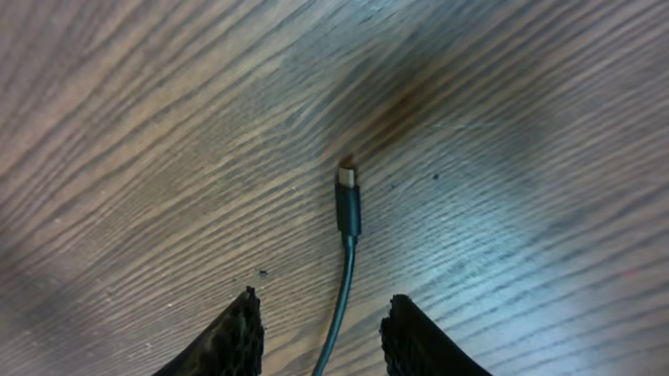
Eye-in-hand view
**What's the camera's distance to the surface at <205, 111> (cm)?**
14.2 centimetres

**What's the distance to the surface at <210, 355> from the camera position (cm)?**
6.0 centimetres

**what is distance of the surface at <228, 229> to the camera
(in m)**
0.164 metres

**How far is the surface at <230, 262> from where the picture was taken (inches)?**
6.7 inches

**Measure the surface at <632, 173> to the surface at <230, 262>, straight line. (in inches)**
6.8 inches

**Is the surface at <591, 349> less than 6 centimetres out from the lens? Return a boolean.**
False

